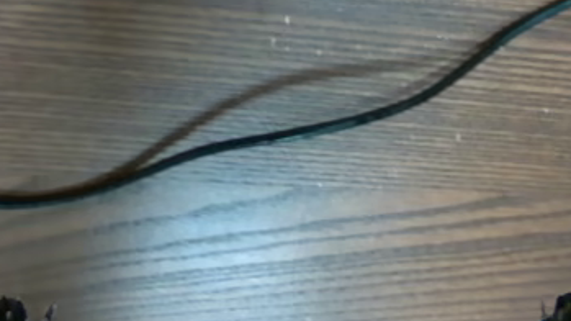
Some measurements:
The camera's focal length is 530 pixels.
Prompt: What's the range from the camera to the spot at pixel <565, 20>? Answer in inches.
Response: 9 in.

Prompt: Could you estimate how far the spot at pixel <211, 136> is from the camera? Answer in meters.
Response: I'd estimate 0.24 m.

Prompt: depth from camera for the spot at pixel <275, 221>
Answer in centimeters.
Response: Depth: 26 cm.

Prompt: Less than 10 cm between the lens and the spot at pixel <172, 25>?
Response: nope

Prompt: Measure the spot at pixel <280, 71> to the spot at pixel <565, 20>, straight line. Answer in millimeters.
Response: Somewhere around 127 mm.

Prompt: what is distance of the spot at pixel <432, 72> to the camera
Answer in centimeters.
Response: It's 23 cm away.

